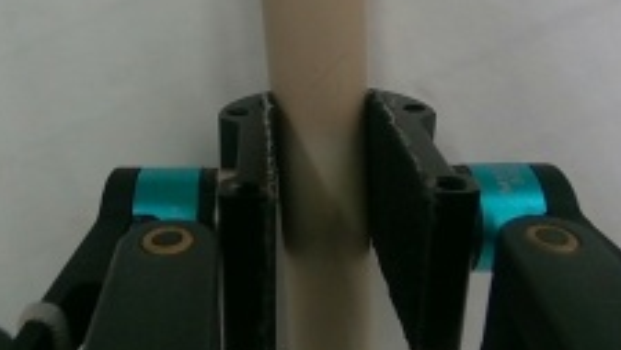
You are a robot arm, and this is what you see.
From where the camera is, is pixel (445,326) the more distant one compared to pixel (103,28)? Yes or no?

no

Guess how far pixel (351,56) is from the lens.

That's 9.4 cm.

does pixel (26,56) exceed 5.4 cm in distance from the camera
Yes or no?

yes

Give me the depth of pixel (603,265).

About 6.4 cm.

